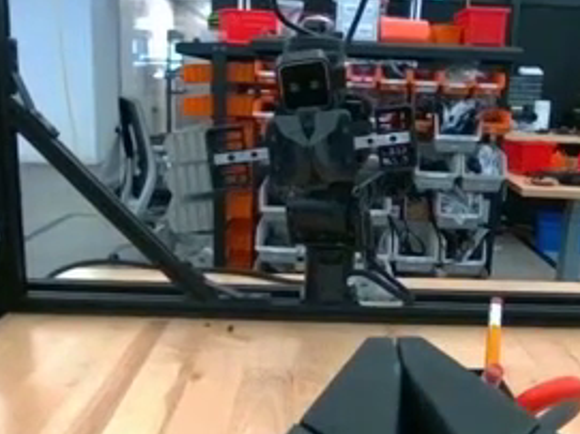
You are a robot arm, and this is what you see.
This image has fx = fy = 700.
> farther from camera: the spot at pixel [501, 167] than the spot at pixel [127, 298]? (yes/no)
yes
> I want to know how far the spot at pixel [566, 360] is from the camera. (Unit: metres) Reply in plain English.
The depth of the spot at pixel [566, 360] is 0.67 meters.
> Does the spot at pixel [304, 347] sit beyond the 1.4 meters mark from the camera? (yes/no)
no
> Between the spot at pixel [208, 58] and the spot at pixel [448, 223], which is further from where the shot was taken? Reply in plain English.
Between the spot at pixel [448, 223] and the spot at pixel [208, 58], the one lying at greater depth is the spot at pixel [208, 58].
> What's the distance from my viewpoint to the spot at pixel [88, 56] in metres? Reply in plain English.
From where the picture was taken, the spot at pixel [88, 56] is about 4.92 meters away.
